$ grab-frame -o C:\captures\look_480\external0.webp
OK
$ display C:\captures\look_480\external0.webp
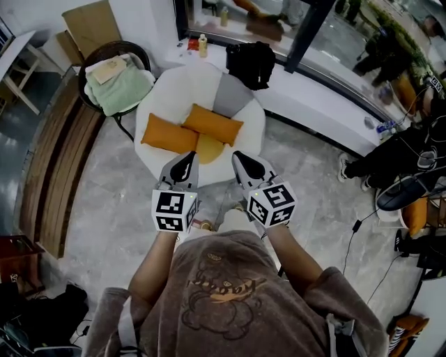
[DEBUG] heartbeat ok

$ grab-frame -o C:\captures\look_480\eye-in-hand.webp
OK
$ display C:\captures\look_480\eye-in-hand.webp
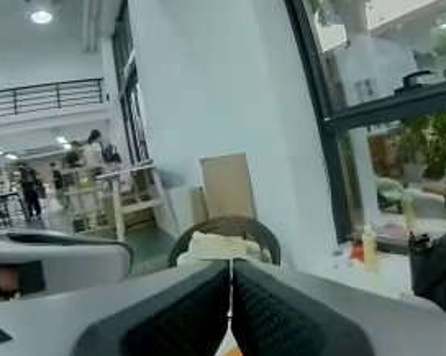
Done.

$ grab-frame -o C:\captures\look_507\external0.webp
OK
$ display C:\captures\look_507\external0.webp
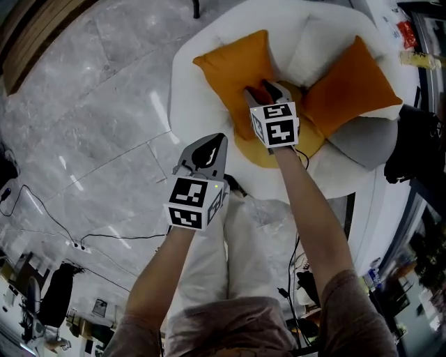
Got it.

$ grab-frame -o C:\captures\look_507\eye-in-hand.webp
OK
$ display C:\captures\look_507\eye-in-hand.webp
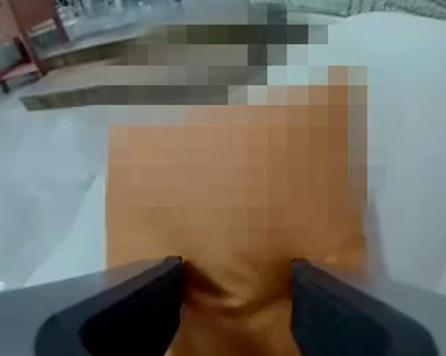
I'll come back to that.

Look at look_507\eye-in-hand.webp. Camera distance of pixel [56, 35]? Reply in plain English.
About 146.1 centimetres.

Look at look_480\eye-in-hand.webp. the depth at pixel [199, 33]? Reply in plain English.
Close to 150.7 centimetres.

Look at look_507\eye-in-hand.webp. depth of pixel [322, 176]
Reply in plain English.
It's about 11.7 centimetres away.

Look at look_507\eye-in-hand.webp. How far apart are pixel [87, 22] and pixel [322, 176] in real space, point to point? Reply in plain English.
It comes to 207.9 centimetres.

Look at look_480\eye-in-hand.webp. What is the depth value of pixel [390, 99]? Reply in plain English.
About 87.5 centimetres.

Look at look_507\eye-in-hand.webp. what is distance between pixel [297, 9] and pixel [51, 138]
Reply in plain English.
roughly 117.6 centimetres

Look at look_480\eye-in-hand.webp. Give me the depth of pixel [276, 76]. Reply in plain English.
Close to 107.0 centimetres.

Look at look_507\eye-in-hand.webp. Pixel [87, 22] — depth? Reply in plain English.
Looks like 148.9 centimetres.

